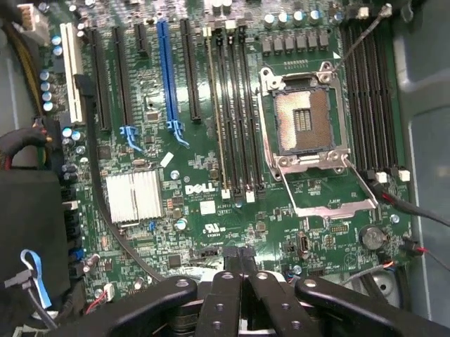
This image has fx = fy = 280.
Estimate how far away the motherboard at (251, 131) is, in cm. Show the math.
Real size ≈ 31.0 cm
Edge pixels: (64, 152), (399, 115)
Size in pixels = √((399 − 64)² + (152 − 115)²) = 337 px
Depth = focal length × real size ÷ size in pixels = 280 × 31.0 ÷ 337 = 25.8 cm
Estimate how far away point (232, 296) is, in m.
0.092
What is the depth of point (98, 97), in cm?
24.2
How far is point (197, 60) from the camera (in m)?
0.251
